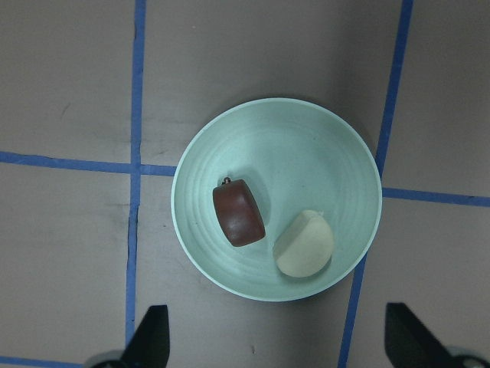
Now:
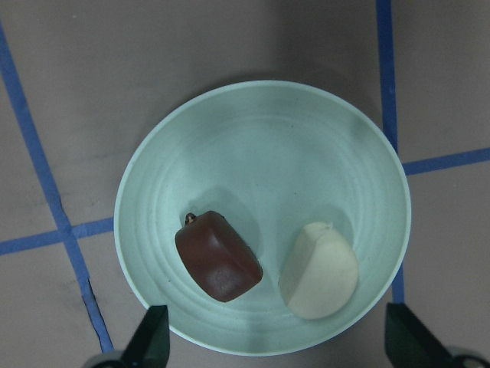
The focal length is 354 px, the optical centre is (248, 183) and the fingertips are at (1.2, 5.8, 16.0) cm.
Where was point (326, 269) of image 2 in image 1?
[311, 240]
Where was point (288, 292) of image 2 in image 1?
[279, 252]
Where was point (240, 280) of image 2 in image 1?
[250, 231]
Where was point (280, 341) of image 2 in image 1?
[262, 291]
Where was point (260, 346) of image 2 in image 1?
[246, 291]
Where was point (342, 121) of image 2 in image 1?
[349, 144]
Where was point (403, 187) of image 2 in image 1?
[378, 202]
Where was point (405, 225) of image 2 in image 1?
[373, 229]
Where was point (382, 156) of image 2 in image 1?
[369, 177]
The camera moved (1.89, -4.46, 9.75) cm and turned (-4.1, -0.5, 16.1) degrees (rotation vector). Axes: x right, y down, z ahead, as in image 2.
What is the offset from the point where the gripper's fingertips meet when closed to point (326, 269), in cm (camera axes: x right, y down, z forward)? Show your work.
Same point in image 1: (311, 240)
Lens distortion: small
With the camera's turn undone = (311, 240) rotated by (4.1, 0.5, -16.1) degrees = (323, 195)
Disparity in y = 195 − 269 = -74 px
Pixels from centre = 195 − 183 = 12 px
Depth = (focal length × move down − pixels from centre × move ahead) ÷ disparity = (354 × (-4.46) − 12 × 9.75) ÷ (-74) = (-1578.84 − 117) ÷ (-74) = -1695.84 ÷ (-74) = 22.9 cm
Right of the camera = (x − centre x) × depth ÷ focal length = (326 − 248) × 22.9 ÷ 354 = 5.0 cm
Down from the camera = (y − centre y) × depth ÷ focal length = (269 − 183) × 22.9 ÷ 354 = 5.6 cm
Offset = (right, down, depth) − fingertips = (5.0, 5.6, 22.9) − (1.2, 5.8, 16.0) = (3.8, -0.2, 6.9) cm
Would the fingertips close on that exact spot? no
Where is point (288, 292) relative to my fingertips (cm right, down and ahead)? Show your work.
Same point in image 1: (279, 252)
Lens distortion: small
With the camera's turn undone = (279, 252) rotated by (4.1, 0.5, -16.1) degrees = (296, 215)
Disparity in y = 215 − 292 = -77 px
Pixels from centre = 215 − 183 = 32 px
Depth = (focal length × move down − pixels from centre × move ahead) ÷ disparity = (354 × (-4.46) − 32 × 9.75) ÷ (-77) = (-1578.84 − 312) ÷ (-77) = -1890.84 ÷ (-77) = 24.6 cm
Right of the camera = (x − centre x) × depth ÷ focal length = (288 − 248) × 24.6 ÷ 354 = 2.8 cm
Down from the camera = (y − centre y) × depth ÷ focal length = (292 − 183) × 24.6 ÷ 354 = 7.6 cm
Offset = (right, down, depth) − fingertips = (2.8, 7.6, 24.6) − (1.2, 5.8, 16.0) = (1.6, 1.8, 8.6) cm
Would the fingertips close on that exact spot? no
